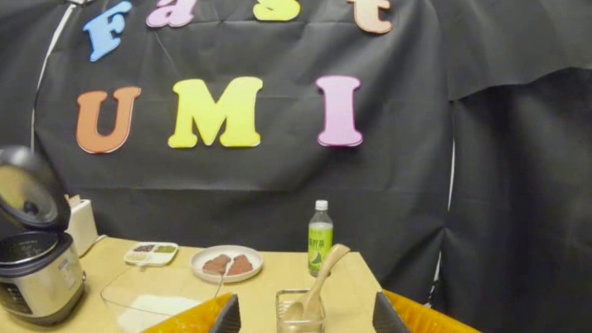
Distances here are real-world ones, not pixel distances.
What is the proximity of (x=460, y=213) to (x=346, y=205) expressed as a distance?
45.0cm

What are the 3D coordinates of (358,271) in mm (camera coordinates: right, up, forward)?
(173, -326, 668)

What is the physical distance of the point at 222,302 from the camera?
0.417 ft

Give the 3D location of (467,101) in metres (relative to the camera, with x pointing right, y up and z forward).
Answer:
(0.629, 0.293, 0.819)

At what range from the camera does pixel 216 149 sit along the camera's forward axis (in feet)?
3.215

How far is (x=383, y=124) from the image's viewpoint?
96.8cm

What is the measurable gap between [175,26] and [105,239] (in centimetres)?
101.7

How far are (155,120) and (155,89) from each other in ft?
0.486

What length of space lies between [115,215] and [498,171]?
4.594ft

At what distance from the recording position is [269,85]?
3.254 ft

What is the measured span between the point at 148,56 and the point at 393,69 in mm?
992

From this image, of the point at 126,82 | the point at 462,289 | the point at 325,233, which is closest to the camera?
the point at 325,233

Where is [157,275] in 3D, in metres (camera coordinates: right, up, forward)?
(-0.367, -0.311, 0.577)

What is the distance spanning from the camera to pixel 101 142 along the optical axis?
0.842 m

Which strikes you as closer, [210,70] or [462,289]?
[462,289]

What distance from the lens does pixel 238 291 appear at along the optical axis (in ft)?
1.788

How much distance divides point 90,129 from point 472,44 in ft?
4.893

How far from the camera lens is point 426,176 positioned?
933mm

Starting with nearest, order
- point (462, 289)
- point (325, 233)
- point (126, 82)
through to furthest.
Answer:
point (325, 233) → point (462, 289) → point (126, 82)

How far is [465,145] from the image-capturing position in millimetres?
846

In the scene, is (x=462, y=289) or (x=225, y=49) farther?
(x=225, y=49)

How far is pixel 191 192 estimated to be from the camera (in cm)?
95.0

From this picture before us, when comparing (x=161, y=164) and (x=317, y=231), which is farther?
(x=161, y=164)
